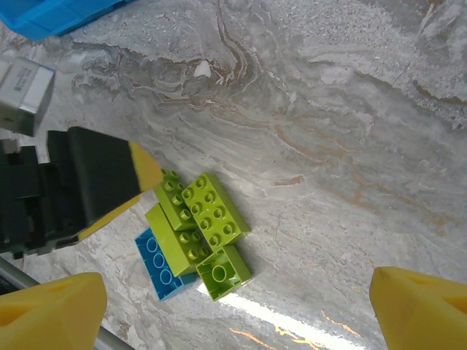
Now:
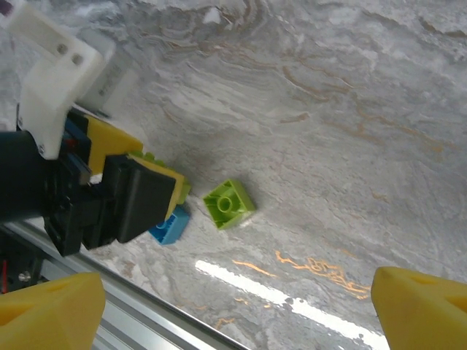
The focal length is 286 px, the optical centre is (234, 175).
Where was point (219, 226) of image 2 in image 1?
[214, 297]
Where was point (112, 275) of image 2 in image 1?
[107, 333]
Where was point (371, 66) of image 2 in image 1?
[366, 130]
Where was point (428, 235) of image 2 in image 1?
hidden
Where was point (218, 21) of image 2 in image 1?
[209, 75]
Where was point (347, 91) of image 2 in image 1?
[343, 155]
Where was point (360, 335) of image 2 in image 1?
out of view
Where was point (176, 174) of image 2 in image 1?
moved
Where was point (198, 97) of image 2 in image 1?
[190, 152]
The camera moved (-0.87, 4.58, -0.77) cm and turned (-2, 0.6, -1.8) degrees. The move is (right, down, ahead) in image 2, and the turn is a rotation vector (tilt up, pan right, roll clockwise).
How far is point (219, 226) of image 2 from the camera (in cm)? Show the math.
Same point in image 1: (214, 297)
Lens distortion: small
Without the rotation = (214, 297) rotated by (2, -0.6, 1.8) degrees = (208, 285)
Parallax in y = 285 - 226 = 59 px
Pixels from centre = 285 - 175 = 110 px
Depth = (focal length × move down - pixels from centre × move ahead) / parallax = (286 × 4.58 - 110 × (-0.77)) / 59 = (1309.88 - (-84.7)) / 59 = 1394.58 / 59 = 23.6 cm
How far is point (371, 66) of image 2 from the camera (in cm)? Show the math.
Same point in image 1: (366, 130)
Lens distortion: small
Without the rotation = (366, 130) rotated by (2, -0.6, 1.8) degrees = (365, 124)
Parallax in y = 124 - 66 = 58 px
Pixels from centre = 124 - 175 = -51 px
Depth = (focal length × move down - pixels from centre × move ahead) / parallax = (286 × 4.58 - (-51) × (-0.77)) / 58 = (1309.88 - 39.27) / 58 = 1270.61 / 58 = 21.9 cm
